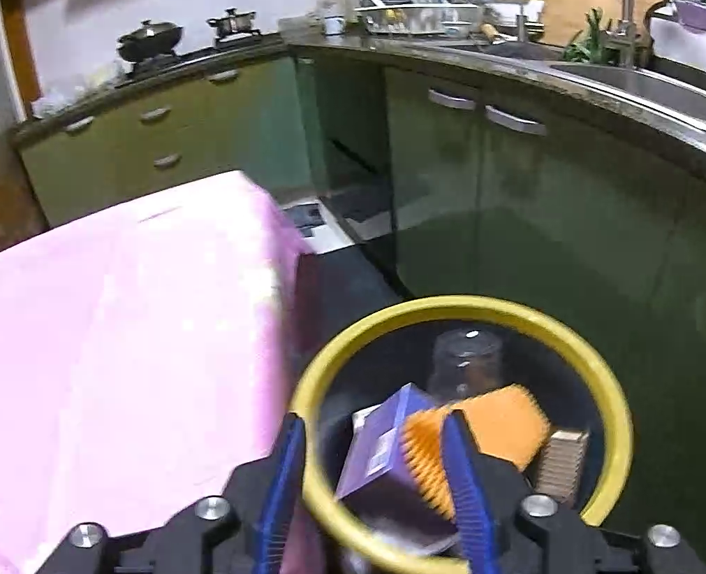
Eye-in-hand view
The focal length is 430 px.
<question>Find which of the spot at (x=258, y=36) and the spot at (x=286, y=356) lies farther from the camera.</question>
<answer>the spot at (x=258, y=36)</answer>
